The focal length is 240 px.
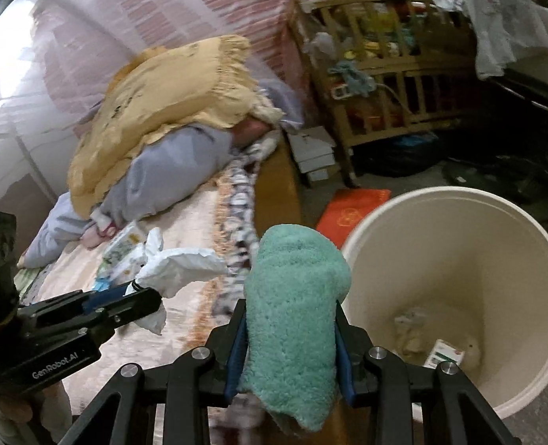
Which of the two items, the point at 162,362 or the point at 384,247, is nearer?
the point at 162,362

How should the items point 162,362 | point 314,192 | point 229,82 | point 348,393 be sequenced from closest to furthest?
point 348,393
point 162,362
point 229,82
point 314,192

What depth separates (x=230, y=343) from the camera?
84 millimetres

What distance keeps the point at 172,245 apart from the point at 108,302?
10.70 inches

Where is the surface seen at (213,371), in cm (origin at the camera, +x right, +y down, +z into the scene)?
(-2.1, 5.0, 7.0)

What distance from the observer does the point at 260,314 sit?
3.87 inches

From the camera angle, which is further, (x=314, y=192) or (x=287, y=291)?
(x=314, y=192)

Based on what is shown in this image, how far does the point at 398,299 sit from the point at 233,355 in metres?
0.34

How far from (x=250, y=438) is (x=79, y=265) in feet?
2.57

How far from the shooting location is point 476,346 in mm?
253

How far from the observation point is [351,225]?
76.1cm

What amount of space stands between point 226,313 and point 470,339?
0.39 m

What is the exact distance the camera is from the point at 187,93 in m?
0.42

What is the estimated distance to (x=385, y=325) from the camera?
347 mm

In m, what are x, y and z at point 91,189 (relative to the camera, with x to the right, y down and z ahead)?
(-0.549, -0.113, 0.583)

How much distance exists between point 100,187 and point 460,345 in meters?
0.90

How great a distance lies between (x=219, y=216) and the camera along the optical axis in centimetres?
35.4

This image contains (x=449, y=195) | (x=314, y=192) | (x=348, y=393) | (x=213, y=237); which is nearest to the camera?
(x=348, y=393)

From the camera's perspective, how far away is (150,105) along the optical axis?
0.43 meters

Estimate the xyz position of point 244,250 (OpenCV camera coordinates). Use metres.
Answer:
(-0.035, 0.033, 0.291)

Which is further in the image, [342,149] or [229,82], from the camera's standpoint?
[342,149]

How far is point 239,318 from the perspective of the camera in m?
0.10

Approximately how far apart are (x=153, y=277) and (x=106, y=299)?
4.8 cm
